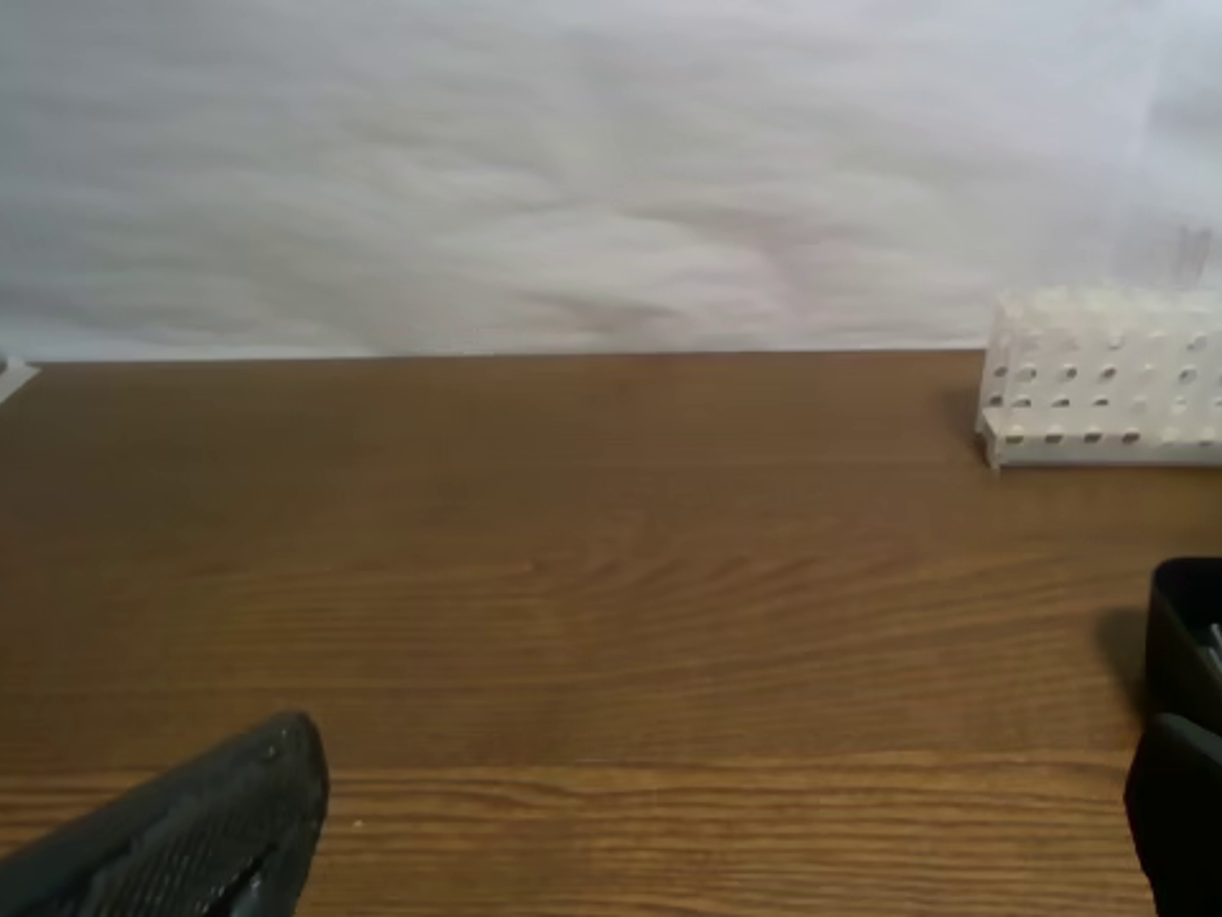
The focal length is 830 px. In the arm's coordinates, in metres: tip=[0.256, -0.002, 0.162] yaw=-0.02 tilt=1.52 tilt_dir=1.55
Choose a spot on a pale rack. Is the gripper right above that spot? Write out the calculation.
Pale rack: pixel (1136, 378)
Going straight down, the gripper lands: below the image
Gap right in the image: about 0.217 m
Gap up in the image: about 0.352 m
Image right, in the arm's axes = (cos(yaw), sin(yaw)) = (cos(-0.02), sin(-0.02)) = (1.000, -0.020)
Image up, in the arm's axes = (-sin(yaw), cos(yaw)) = (0.020, 1.000)
Move = gap right * image right + gap up * image up = 0.217 * (1.000, -0.020) + 0.352 * (0.020, 1.000) = (0.224, 0.348) m
Goal = tip + move = (0.256, -0.002) + (0.224, 0.348) = (0.480, 0.346) m
Distance to move = sqrt(0.224^2 + 0.348^2) = 0.414 m
Lined up (within 0.02 m)? 0.414 >= 0.02, so no
